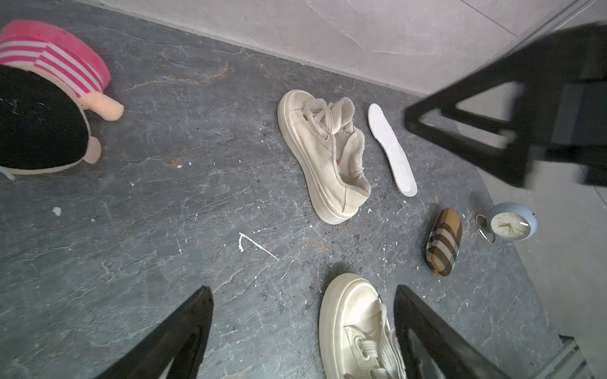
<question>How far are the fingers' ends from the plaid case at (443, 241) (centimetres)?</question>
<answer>About 44.2cm</answer>
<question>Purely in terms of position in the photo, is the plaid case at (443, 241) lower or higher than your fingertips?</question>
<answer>Higher</answer>
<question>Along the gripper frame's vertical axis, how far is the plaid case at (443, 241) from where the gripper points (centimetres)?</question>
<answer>Down: 20.7cm</answer>
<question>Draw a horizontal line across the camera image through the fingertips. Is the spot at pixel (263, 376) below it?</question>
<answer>Yes</answer>
